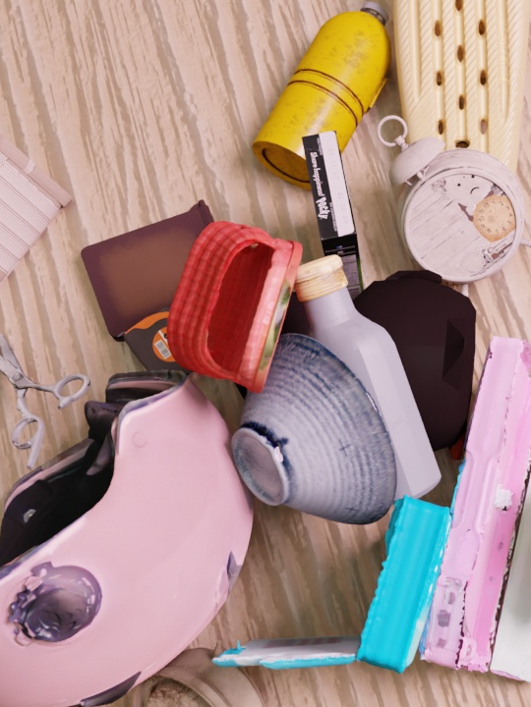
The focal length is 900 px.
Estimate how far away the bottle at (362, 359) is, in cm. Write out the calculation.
Edges: (311, 260), (434, 489)
Actual span across the view ≈ 16.9 cm
Span in pixels = √((434 − 311)² + (489 − 260)²) = 260 px
Depth = focal length × actual span ÷ span in pixels = 900 × 16.9 ÷ 260 = 58.5 cm
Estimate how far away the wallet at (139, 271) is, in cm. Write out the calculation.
Edges: (85, 270), (213, 218)
Actual span across the view ≈ 11.7 cm
Span in pixels = √((213 − 85)² + (270 − 218)²) = 138 px
Depth = focal length × actual span ÷ span in pixels = 900 × 11.7 ÷ 138 = 76.3 cm
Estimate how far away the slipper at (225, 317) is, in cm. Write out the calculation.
Edges: (256, 227), (206, 376)
Actual span across the view ≈ 10.5 cm
Span in pixels = √((256 − 206)² + (376 − 227)²) = 157 px
Depth = focal length × actual span ÷ span in pixels = 900 × 10.5 ÷ 157 = 60.2 cm
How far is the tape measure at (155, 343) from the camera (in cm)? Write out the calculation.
Edges: (156, 312), (170, 370)
Actual span across the view ≈ 4.9 cm
Span in pixels = √((170 − 156)² + (370 − 312)²) = 60 px
Depth = focal length × actual span ÷ span in pixels = 900 × 4.9 ÷ 60 = 73.5 cm
